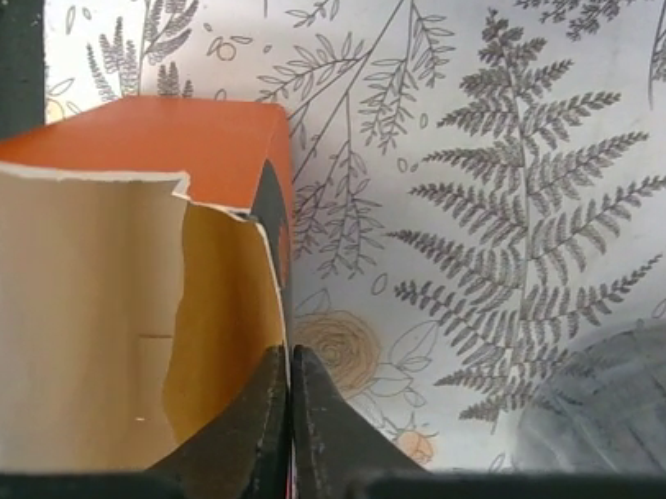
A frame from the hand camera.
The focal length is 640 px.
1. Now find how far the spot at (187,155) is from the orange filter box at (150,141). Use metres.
0.015 m
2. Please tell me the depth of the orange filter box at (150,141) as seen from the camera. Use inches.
6.2 in
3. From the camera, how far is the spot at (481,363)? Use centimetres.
26.0 cm
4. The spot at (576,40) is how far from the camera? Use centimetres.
22.2 cm
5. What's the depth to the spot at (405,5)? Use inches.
8.5 in
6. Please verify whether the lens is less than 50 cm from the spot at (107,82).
Yes
